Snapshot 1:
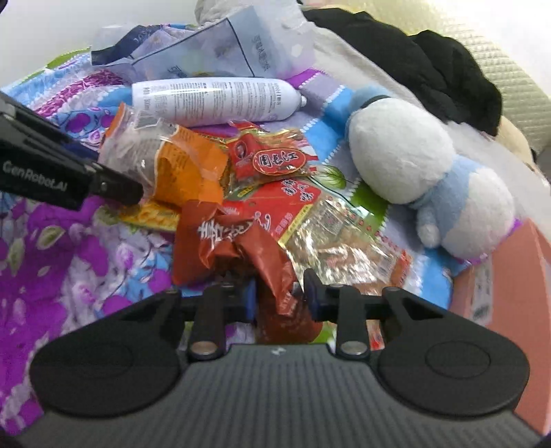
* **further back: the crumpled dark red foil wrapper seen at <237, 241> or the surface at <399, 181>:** The surface at <399, 181>
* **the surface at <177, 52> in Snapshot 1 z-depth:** 227 millimetres
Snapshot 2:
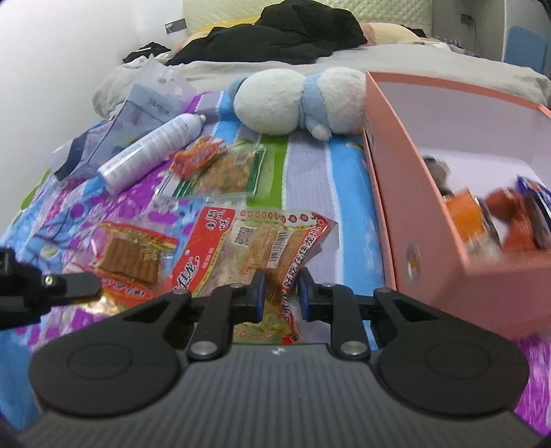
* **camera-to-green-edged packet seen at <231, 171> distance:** 335 millimetres
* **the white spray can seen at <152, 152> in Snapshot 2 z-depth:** 369 millimetres
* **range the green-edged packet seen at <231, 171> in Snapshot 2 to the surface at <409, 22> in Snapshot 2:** 1885 millimetres
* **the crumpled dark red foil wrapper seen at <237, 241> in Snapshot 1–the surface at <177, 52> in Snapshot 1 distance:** 237 millimetres
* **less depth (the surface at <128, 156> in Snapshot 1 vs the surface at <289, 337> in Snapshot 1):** The surface at <289, 337> in Snapshot 1
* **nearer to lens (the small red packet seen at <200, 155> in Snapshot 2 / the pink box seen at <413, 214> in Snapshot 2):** The pink box
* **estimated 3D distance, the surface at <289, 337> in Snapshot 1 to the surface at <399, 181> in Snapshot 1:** 192 millimetres
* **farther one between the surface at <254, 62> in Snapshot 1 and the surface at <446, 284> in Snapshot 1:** The surface at <254, 62> in Snapshot 1
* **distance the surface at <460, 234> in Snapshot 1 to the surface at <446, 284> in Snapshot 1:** 54 millimetres
